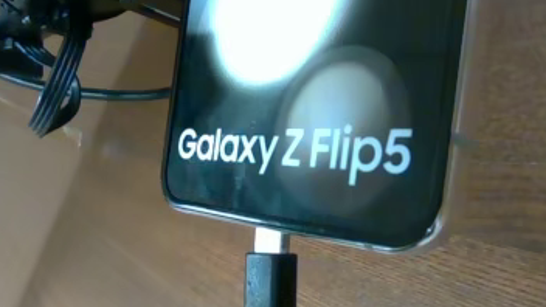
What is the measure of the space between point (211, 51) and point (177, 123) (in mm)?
18

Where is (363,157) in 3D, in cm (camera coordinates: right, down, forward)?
(1.5, 0.1, 8.2)

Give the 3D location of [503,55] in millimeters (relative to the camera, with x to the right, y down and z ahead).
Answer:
(115, -49, 253)

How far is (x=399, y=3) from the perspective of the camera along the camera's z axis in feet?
0.270

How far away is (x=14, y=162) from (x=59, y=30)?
0.574 m

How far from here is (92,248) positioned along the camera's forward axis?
0.580 m

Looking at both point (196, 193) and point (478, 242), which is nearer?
point (196, 193)

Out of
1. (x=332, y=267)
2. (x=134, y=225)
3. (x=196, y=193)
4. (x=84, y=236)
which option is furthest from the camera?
(x=84, y=236)

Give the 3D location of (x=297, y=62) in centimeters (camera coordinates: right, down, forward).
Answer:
(0.4, -1.7, 9.4)

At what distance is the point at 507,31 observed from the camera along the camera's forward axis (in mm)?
257

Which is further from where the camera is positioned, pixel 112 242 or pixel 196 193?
pixel 112 242

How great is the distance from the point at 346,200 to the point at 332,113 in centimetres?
1.5

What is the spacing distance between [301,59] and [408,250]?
4.0 centimetres

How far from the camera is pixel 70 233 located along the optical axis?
2.166ft

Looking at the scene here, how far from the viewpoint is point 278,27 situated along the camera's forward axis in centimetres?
9.9

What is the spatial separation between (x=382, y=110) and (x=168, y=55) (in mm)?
586

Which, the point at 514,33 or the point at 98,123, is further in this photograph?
the point at 98,123

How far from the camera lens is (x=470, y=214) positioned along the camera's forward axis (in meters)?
0.228

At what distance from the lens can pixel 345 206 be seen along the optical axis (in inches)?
3.24

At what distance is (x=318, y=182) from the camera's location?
0.284ft

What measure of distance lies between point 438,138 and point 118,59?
0.759 meters

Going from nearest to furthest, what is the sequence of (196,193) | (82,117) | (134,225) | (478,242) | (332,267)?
(196,193) < (478,242) < (332,267) < (134,225) < (82,117)

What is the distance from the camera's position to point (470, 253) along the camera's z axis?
21.9 centimetres
